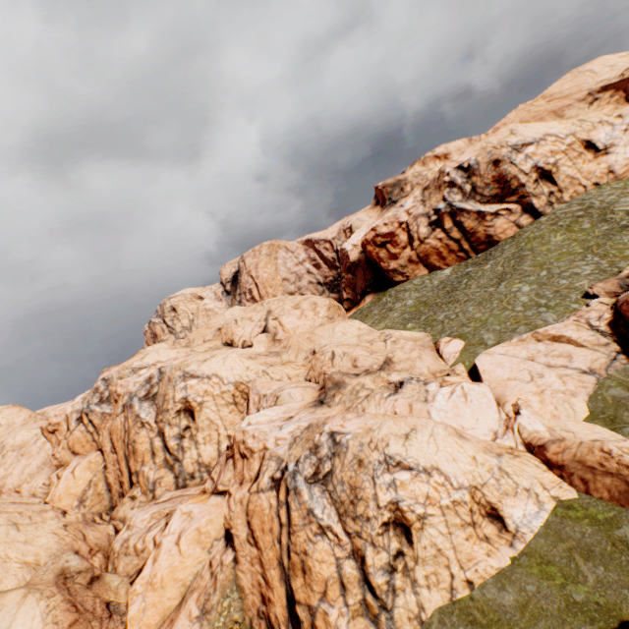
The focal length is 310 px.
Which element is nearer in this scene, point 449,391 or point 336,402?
point 449,391

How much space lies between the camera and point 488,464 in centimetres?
1579

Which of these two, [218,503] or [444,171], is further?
[444,171]

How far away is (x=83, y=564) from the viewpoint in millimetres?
19578

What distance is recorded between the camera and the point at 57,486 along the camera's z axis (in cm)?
4200

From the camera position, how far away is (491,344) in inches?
1058

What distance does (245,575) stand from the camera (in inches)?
688

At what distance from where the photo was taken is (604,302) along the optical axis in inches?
900

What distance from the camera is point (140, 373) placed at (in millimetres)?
47031

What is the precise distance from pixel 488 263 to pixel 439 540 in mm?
35793

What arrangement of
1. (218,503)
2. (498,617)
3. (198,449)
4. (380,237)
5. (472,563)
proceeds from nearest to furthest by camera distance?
1. (498,617)
2. (472,563)
3. (218,503)
4. (198,449)
5. (380,237)

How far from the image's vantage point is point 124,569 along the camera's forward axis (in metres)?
21.7

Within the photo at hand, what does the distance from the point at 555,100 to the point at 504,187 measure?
26945mm

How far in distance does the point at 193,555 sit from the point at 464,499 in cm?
1742

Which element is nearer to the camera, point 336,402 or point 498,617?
point 498,617

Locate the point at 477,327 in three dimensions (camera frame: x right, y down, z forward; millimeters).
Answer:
(15637, 1276, 30234)

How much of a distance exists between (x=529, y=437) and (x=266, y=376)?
83.5 feet

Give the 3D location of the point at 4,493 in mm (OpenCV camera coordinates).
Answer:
(-43936, 25415, 44562)

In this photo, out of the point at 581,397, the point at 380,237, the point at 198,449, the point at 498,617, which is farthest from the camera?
the point at 380,237

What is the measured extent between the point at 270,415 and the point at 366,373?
931cm

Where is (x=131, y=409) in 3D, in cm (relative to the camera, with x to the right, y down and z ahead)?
(-2078, 1075, 3566)

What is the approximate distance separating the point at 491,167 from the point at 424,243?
1339cm

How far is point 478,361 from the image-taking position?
79.4 feet
